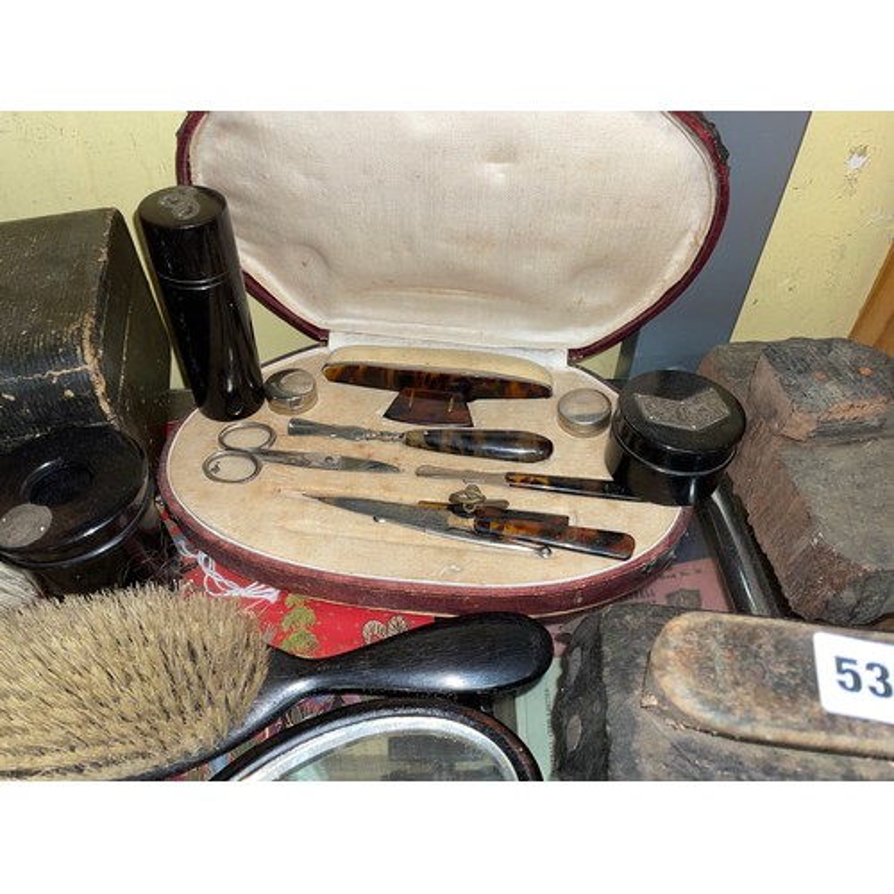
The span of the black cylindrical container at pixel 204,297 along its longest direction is 10.3 cm.
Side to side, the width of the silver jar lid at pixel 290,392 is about 2.4 cm.
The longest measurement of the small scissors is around 8.8 cm.
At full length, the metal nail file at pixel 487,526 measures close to 14.2 cm.
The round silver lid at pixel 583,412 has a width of 2.5 cm.
